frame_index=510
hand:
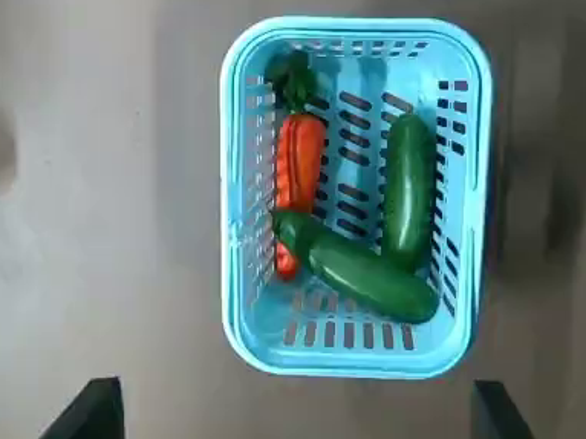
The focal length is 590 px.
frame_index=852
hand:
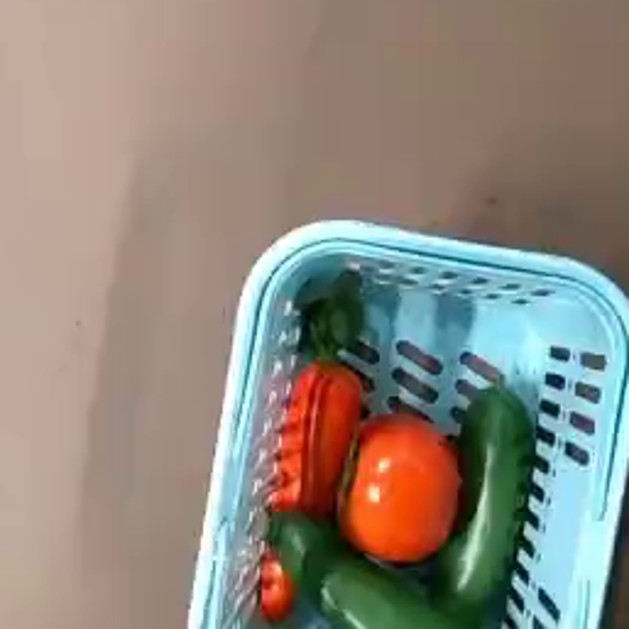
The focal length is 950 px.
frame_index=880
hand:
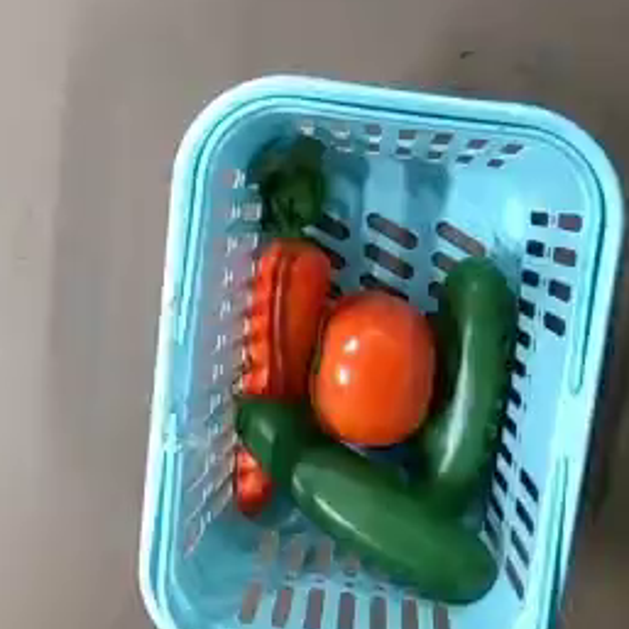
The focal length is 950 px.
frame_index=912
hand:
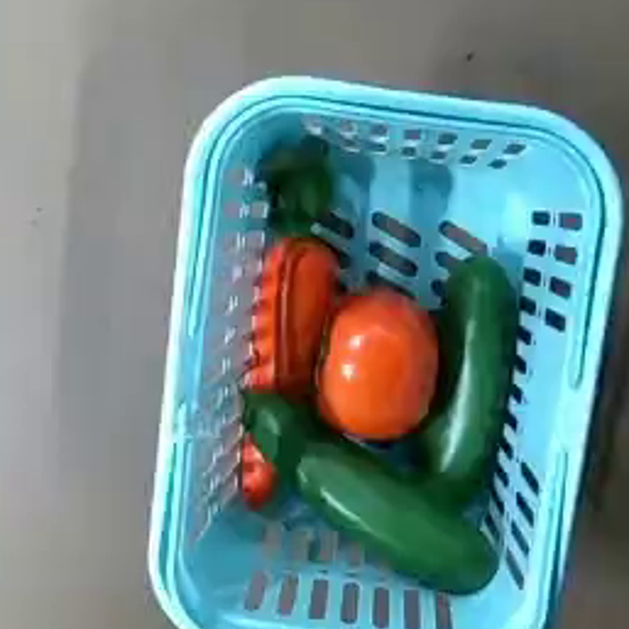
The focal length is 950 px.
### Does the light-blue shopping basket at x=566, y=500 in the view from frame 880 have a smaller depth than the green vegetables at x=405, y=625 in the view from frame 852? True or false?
True

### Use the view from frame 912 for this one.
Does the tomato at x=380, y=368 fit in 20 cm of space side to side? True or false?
True

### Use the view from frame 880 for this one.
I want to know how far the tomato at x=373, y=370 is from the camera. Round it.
~50 cm

